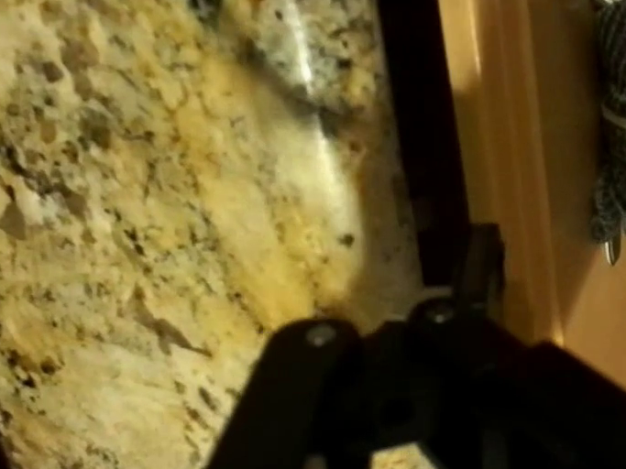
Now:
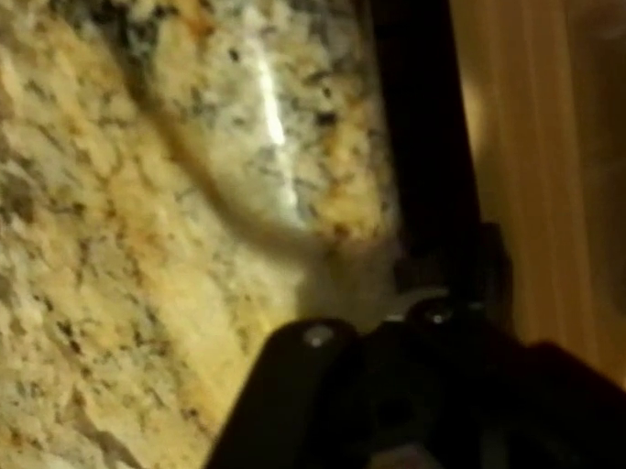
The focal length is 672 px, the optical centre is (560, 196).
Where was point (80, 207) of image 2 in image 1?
[150, 134]
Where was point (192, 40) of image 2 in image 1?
[248, 4]
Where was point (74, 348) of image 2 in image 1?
[138, 251]
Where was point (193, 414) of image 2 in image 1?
[237, 296]
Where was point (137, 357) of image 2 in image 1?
[192, 254]
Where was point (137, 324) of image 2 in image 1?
[193, 227]
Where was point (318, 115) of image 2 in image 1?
[338, 61]
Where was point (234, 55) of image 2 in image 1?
[278, 15]
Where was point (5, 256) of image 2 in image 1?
[81, 177]
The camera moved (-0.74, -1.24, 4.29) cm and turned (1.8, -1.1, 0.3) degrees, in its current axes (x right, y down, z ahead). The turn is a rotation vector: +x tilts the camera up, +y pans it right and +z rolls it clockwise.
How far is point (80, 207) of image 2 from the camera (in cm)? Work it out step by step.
Same point in image 1: (150, 134)
Lens distortion: small
Without the rotation = (150, 134) rotated by (-1.8, 1.1, -0.3) degrees = (168, 158)
Shift in x = 168 − 80 = 88 px
Pixels from centre = 168 − 560 = -392 px
Depth = (focal length × move right − pixels from centre × move ahead) / shift = (672 × (-0.74) − (-392) × 4.29) / 88 = (-497.28 − (-1681.68)) / 88 = 1184.4 / 88 = 13.5 cm
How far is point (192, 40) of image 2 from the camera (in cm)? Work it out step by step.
Same point in image 1: (248, 4)
Lens distortion: small
Without the rotation = (248, 4) rotated by (-1.8, 1.1, -0.3) degrees = (265, 30)
Shift in x = 265 − 192 = 73 px
Pixels from centre = 265 − 560 = -295 px
Depth = (focal length × move right − pixels from centre × move ahead) / shift = (672 × (-0.74) − (-295) × 4.29) / 73 = (-497.28 − (-1265.55)) / 73 = 768.27 / 73 = 10.5 cm
